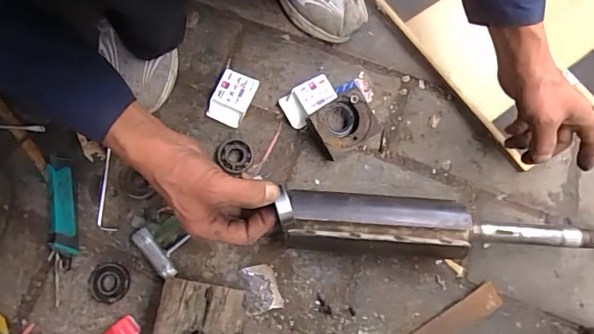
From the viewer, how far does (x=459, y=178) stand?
636mm

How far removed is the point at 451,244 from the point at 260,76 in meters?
0.330

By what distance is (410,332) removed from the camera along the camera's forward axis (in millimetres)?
574

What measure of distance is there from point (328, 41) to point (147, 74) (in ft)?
0.885

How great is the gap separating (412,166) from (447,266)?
5.29 inches

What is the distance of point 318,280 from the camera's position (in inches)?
22.74

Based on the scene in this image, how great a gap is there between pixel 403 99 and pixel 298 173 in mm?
188

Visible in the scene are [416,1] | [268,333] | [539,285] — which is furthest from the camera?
[416,1]

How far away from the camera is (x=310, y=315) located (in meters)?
0.565

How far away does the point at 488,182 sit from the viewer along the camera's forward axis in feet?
2.088

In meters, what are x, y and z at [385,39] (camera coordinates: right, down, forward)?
(0.131, -0.192, 0.668)

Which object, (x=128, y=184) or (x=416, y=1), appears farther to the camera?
(x=416, y=1)

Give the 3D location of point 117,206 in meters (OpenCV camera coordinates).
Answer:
(-0.238, 0.052, 0.570)

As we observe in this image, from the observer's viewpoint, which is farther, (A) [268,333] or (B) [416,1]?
(B) [416,1]

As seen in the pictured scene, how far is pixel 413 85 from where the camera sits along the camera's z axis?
0.659 metres

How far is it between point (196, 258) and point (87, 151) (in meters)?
0.198

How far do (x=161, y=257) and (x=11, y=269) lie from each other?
198 mm

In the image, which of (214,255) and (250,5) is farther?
(250,5)

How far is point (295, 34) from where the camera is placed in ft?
2.157

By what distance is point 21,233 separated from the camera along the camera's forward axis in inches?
21.69

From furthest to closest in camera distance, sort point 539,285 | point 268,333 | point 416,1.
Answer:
point 416,1 → point 539,285 → point 268,333

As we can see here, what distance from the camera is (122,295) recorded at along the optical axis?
1.756 ft

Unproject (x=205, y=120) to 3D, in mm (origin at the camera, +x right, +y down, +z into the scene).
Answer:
(-129, -65, 611)
